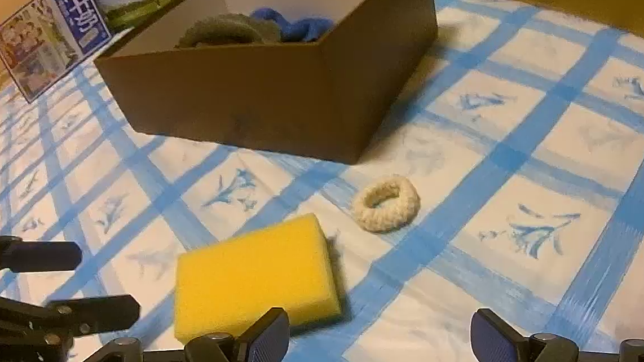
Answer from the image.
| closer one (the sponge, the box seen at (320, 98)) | The sponge. |
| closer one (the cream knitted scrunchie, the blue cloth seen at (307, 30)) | The cream knitted scrunchie. |
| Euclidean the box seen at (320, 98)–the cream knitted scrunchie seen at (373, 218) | 10.0 cm. |
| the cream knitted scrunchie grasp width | 4.9 cm. |
